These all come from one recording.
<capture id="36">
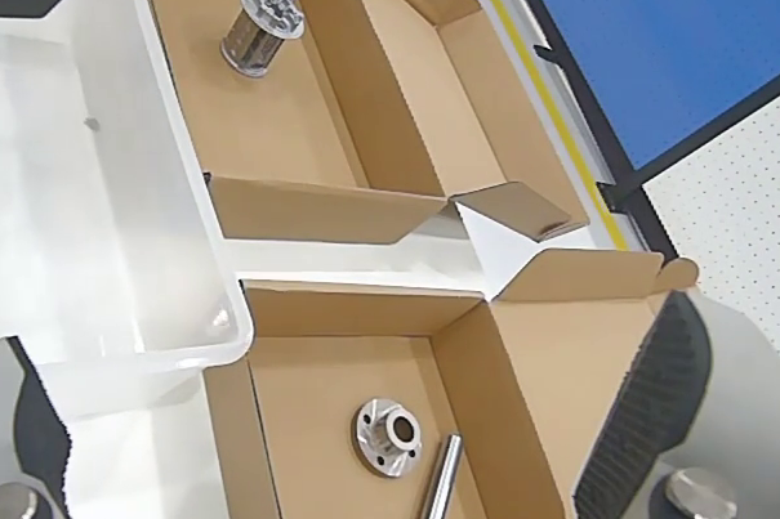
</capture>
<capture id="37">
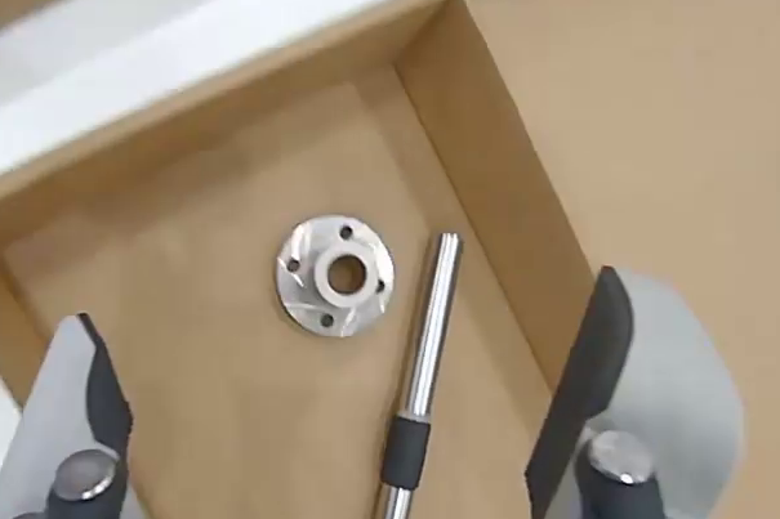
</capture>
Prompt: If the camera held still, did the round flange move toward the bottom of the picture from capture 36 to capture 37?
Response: no

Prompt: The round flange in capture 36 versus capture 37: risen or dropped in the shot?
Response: dropped

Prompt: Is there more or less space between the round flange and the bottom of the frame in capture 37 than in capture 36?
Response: more

